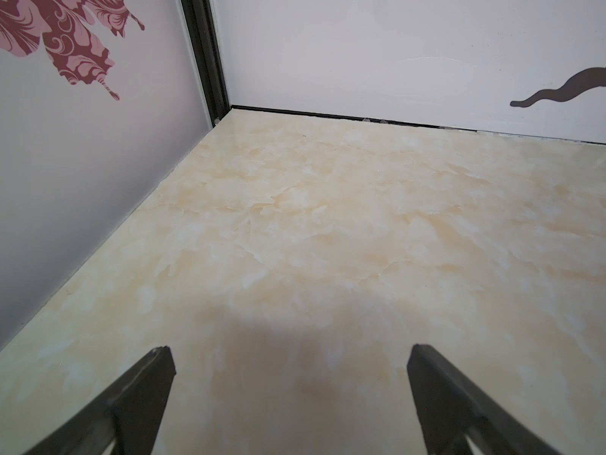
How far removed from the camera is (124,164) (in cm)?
31.1

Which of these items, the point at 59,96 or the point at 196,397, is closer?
the point at 196,397

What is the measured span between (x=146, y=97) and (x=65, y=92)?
0.102m

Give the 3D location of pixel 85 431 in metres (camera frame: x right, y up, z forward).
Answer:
(-0.053, -0.046, 0.060)

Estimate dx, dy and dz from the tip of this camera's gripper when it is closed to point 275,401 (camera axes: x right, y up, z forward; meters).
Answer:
(-0.011, -0.052, 0.061)

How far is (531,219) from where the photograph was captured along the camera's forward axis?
26.0 cm

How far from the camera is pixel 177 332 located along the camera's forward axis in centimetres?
18.2

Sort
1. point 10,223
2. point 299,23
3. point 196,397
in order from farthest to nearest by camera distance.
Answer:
point 299,23, point 10,223, point 196,397

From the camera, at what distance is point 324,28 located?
356 mm

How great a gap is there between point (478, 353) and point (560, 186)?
0.764 feet

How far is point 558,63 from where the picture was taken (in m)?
0.336

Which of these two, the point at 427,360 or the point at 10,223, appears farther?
the point at 10,223

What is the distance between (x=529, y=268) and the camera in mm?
224

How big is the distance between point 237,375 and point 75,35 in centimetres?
32.9

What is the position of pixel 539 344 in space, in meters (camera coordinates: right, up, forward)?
(0.159, -0.073, 0.184)

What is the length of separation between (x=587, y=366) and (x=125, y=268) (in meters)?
0.342

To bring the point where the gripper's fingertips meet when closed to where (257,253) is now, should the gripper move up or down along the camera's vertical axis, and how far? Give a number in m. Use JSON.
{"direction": "up", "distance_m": 0.026}

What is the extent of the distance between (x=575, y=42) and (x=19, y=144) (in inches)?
23.90

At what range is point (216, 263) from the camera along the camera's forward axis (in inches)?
8.68

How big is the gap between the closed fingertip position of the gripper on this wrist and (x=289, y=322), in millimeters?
93

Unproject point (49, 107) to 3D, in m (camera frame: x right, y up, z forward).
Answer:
(-0.240, 0.106, 0.222)

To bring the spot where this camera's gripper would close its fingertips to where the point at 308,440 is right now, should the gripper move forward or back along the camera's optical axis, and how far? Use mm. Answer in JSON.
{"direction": "forward", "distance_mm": 50}

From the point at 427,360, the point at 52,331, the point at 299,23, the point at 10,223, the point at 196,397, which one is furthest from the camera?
the point at 299,23

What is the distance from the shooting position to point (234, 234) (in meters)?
0.241

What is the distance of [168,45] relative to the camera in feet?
1.122

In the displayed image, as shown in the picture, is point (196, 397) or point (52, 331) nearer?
point (196, 397)
